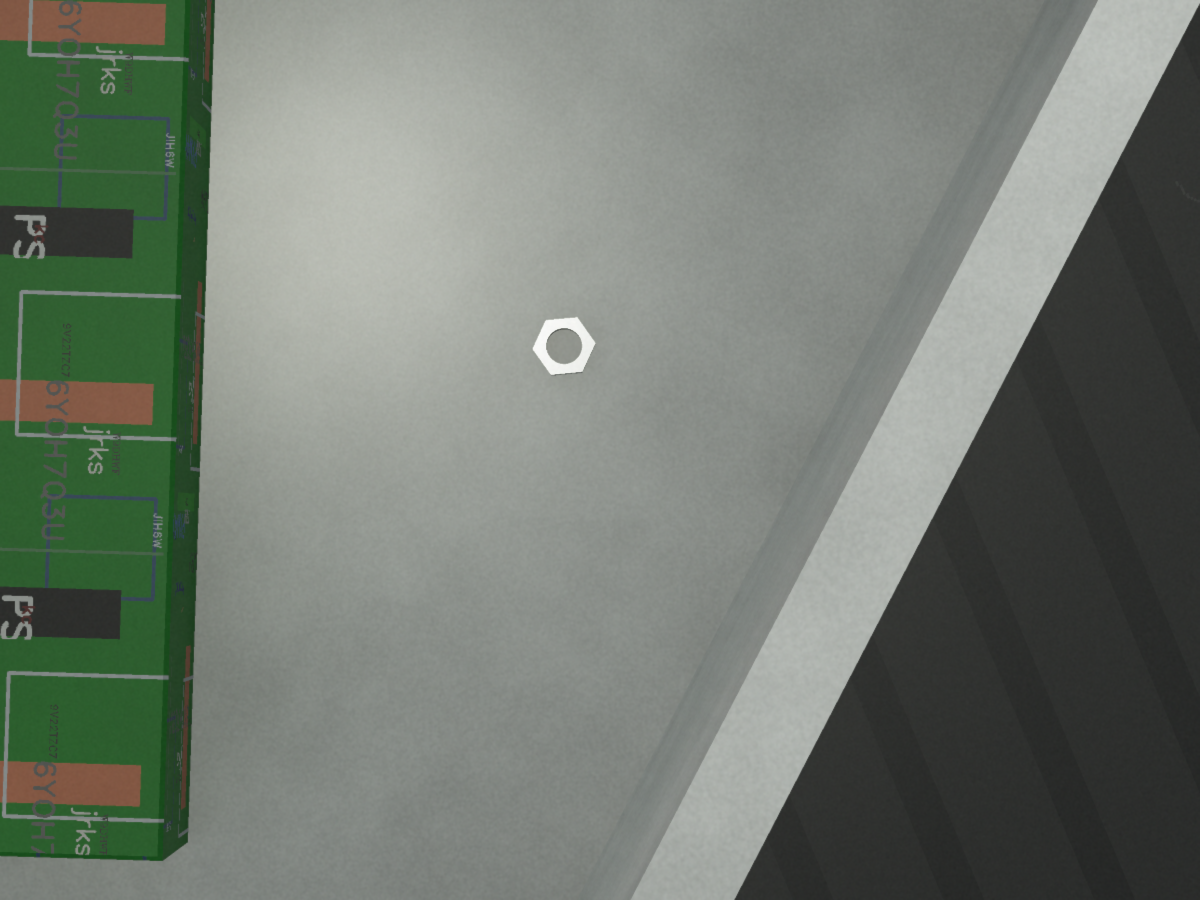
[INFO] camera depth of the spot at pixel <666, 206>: 67 centimetres.
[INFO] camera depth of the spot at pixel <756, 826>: 51 centimetres.
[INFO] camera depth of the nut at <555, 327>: 67 centimetres.
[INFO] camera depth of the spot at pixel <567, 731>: 67 centimetres.
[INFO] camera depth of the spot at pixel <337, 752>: 67 centimetres.
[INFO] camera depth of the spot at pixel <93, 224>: 63 centimetres.
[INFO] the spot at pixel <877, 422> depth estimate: 51 centimetres.
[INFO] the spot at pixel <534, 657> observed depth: 67 centimetres.
